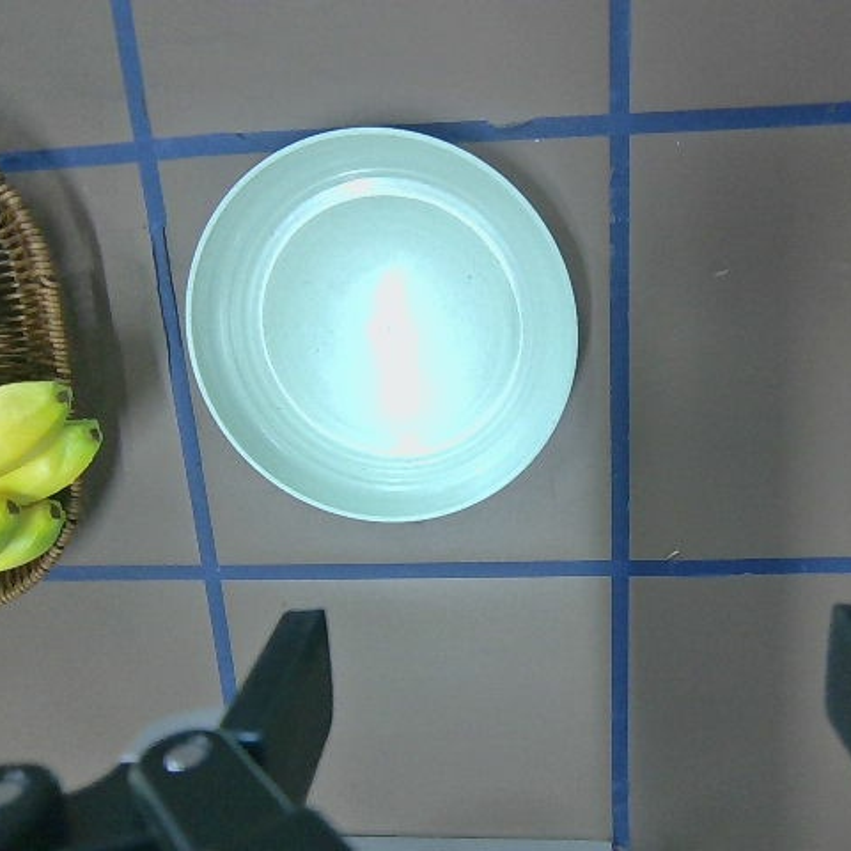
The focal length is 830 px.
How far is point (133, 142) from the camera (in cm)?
41.8
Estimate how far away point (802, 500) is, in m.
0.449
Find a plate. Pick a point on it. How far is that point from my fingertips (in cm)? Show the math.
Where the fingertips would meet: pixel (577, 625), depth ≈ 15.9 cm
Plate: pixel (383, 323), depth ≈ 43.0 cm
Forward = object depth − fingertip depth = 43.0 − 15.9 = 27.1 cm
Right of the fingertips ≈ -8.1 cm
Down from the fingertips ≈ -9.1 cm
Distance = √(forward² + right² + down²) = √(27.1² + (-8.1)² + (-9.1)²) = 29.7 cm
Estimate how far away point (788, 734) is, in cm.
49.2
